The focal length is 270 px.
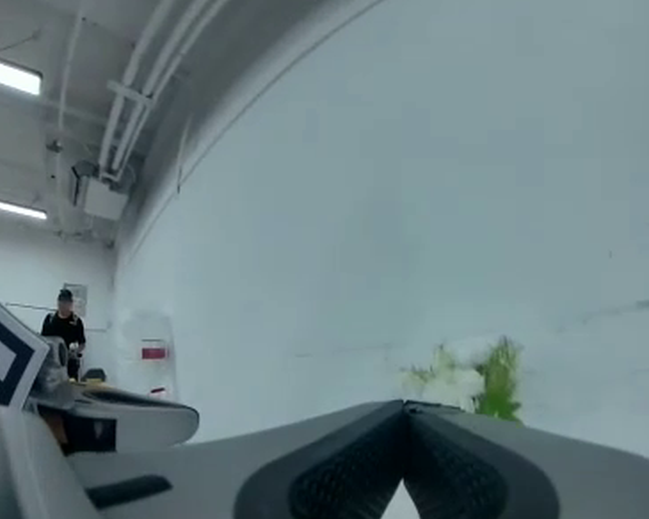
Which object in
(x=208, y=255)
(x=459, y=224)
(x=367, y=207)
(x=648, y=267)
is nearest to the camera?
(x=648, y=267)

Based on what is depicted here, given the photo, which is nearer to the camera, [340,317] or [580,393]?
[580,393]

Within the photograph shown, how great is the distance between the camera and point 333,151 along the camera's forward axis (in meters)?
0.730

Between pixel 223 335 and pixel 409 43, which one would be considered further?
pixel 223 335

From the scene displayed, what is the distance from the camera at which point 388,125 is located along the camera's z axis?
1.979 feet

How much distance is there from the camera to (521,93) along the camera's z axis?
378 millimetres

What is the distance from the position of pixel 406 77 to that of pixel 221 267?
3.066ft

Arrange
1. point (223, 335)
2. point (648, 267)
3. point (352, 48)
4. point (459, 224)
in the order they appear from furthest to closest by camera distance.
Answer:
point (223, 335) > point (352, 48) > point (459, 224) > point (648, 267)

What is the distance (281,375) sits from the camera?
730 millimetres

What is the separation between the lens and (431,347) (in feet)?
1.437

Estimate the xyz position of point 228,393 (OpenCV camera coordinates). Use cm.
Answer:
(-37.0, 48.1, 94.6)

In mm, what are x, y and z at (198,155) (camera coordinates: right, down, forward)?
(-828, -652, 1684)

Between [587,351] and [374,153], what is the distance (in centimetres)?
59.5

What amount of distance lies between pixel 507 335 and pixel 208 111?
217.9 cm

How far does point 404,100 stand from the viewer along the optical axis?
22.95 inches

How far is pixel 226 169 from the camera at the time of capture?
4.149ft

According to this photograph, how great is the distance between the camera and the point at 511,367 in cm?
26.5

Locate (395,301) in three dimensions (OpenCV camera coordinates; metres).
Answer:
(0.137, 0.083, 0.508)

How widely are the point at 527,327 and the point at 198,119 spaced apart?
2.392m

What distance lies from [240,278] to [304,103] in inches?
25.43

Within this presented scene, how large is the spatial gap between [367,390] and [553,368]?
362mm

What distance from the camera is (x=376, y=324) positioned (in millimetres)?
533

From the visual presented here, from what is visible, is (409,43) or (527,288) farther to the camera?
(409,43)
